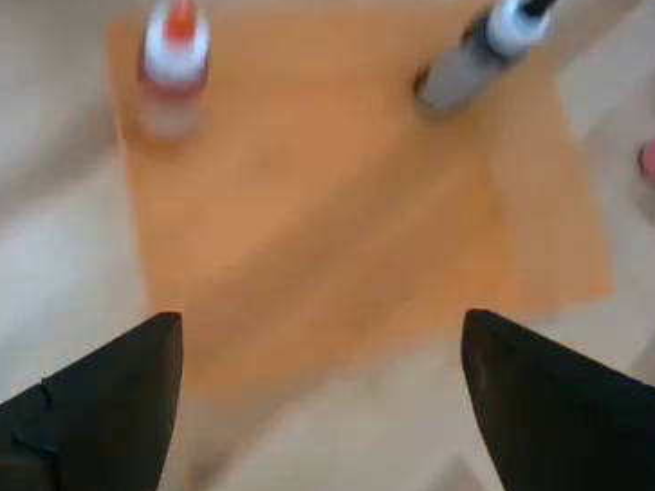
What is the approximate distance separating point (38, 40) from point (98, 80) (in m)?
0.04

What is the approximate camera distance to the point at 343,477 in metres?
0.34

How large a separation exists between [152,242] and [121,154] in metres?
0.06

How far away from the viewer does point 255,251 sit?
0.34 m

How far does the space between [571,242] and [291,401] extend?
0.19 metres

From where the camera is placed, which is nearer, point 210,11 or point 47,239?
point 47,239

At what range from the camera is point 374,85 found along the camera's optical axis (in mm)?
394

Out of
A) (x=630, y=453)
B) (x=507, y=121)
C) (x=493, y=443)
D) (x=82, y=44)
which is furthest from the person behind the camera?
(x=507, y=121)

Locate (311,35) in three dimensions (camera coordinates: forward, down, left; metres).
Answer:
(0.385, -0.139, 0.012)

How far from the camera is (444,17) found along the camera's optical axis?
0.42 m

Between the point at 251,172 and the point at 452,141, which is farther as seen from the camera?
the point at 452,141

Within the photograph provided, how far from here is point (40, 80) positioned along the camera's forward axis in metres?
0.32

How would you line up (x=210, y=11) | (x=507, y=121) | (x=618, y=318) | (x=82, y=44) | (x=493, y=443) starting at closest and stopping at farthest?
1. (x=493, y=443)
2. (x=82, y=44)
3. (x=210, y=11)
4. (x=507, y=121)
5. (x=618, y=318)

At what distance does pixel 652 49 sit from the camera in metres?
0.49

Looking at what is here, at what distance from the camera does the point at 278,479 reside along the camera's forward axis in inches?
12.76

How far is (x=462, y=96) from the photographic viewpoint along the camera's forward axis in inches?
14.61

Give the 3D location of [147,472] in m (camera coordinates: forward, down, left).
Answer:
(0.085, 0.034, 0.027)

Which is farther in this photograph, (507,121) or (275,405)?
(507,121)

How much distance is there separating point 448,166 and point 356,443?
0.619ft

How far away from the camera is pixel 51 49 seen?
0.32 m

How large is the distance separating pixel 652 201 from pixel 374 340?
0.829ft

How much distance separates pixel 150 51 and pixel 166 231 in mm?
112

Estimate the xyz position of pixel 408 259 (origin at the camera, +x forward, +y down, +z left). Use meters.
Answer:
(0.378, 0.009, -0.050)
